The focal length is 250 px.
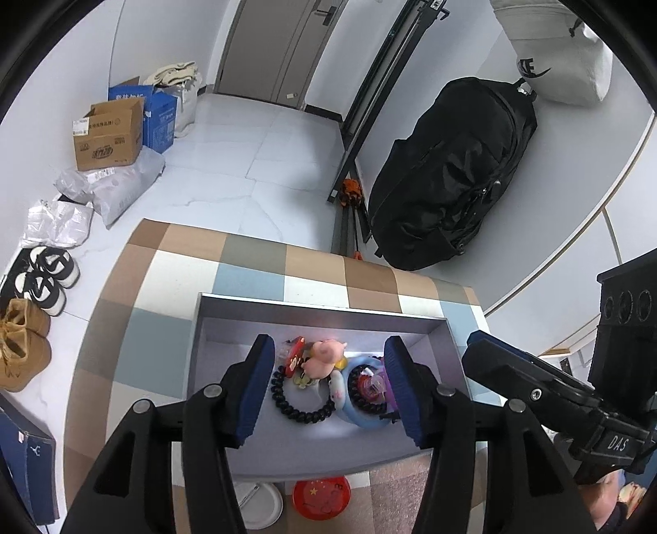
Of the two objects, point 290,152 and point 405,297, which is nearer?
point 405,297

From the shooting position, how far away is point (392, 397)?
0.18 meters

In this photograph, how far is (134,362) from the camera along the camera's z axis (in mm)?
135

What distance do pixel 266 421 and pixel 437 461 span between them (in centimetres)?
13.3

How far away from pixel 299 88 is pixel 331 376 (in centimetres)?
238.5

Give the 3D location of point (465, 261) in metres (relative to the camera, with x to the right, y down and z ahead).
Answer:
(0.297, -0.040, 0.486)

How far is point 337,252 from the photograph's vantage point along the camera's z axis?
0.91m

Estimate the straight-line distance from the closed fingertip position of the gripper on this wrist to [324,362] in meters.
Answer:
0.05

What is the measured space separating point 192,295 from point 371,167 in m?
1.10

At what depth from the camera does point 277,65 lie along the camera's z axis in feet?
5.11

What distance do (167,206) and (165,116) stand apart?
0.48 m

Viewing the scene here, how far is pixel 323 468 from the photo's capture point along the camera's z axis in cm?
14.0

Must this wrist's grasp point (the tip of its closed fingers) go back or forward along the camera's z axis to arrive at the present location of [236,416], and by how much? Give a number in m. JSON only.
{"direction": "back", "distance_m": 0.064}

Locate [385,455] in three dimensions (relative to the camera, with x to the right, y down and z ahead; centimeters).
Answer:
(4.5, 13.6, 15.9)

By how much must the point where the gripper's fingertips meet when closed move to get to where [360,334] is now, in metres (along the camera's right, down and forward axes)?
(0.025, 0.006, 0.055)

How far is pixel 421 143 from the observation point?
0.43 m

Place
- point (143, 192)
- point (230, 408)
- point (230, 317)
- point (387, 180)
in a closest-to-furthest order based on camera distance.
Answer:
point (230, 408) < point (230, 317) < point (387, 180) < point (143, 192)

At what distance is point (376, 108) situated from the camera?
2.399 feet

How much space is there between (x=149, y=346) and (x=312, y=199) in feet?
3.37

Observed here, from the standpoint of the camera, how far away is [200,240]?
222mm

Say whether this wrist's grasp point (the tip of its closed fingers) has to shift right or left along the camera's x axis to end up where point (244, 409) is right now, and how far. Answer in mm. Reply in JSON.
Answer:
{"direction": "left", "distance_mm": 27}

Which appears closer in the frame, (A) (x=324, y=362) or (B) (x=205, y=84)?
(A) (x=324, y=362)

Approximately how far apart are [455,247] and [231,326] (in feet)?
1.37

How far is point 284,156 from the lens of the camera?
4.104ft

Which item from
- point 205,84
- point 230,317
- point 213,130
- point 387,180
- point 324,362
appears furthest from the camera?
point 205,84

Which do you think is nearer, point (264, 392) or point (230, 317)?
point (264, 392)

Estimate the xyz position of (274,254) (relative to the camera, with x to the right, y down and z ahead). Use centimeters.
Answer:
(-5.2, -2.5, 24.7)
